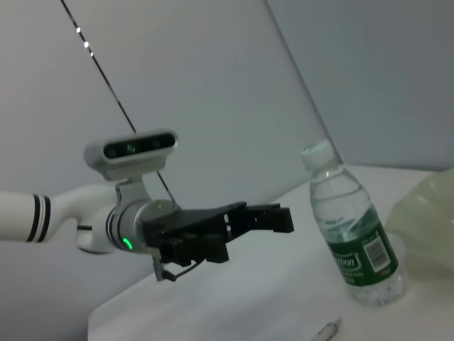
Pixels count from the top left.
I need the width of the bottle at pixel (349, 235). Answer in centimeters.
About 5.7 centimeters across.
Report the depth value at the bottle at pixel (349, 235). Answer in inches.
Maybe 16.6 inches.
